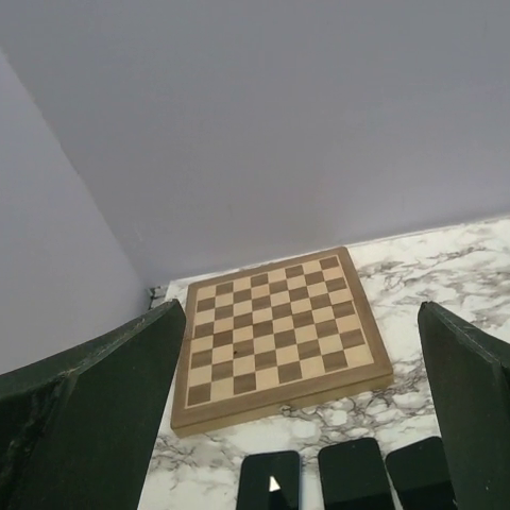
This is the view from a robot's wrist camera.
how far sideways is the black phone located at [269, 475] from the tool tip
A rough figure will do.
Approximately 5 cm to the left.

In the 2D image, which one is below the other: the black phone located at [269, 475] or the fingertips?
The black phone located at [269, 475] appears below the fingertips in the 2D image.

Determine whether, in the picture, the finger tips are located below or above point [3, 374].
In the picture, the finger tips are above point [3, 374].

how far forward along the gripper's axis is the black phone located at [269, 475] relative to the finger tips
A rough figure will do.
Approx. 3 cm.

